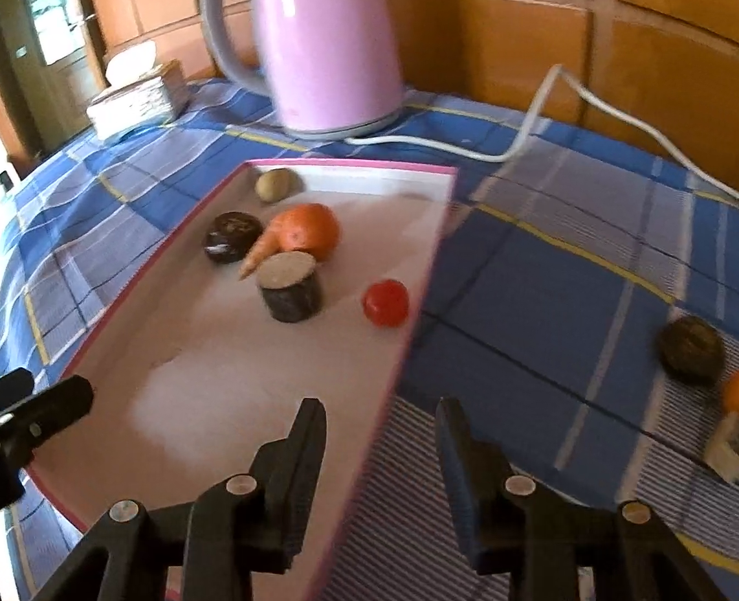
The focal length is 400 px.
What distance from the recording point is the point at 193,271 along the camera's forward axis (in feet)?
0.892

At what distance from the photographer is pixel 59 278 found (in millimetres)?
303

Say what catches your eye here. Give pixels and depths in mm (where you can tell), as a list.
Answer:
- dark stump-like cylinder [290, 295]: 212 mm
- pale block [735, 444]
- carrot [263, 253]
- small tan ball [277, 185]: 308 mm
- small red tomato [386, 303]: 205 mm
- dark round fruit [233, 237]: 259 mm

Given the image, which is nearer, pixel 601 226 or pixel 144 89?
pixel 601 226

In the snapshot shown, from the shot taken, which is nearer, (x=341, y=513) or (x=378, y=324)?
(x=341, y=513)

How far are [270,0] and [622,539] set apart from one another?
0.437m

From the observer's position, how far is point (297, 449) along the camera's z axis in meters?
0.091

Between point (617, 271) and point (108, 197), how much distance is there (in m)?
0.546

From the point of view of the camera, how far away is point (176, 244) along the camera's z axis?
0.874 feet

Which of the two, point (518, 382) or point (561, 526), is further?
point (518, 382)

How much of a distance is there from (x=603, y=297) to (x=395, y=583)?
7.96 inches

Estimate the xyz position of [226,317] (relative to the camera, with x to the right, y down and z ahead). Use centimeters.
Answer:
(-8.9, 1.1, 23.6)

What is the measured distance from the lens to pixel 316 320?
22.6 cm

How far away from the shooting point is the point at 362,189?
306mm

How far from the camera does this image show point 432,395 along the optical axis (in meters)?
0.192

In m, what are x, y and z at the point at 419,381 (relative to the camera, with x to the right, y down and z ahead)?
(0.025, 0.041, 0.197)

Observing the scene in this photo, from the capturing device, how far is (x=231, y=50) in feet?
1.135

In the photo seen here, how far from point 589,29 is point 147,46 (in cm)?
68.5
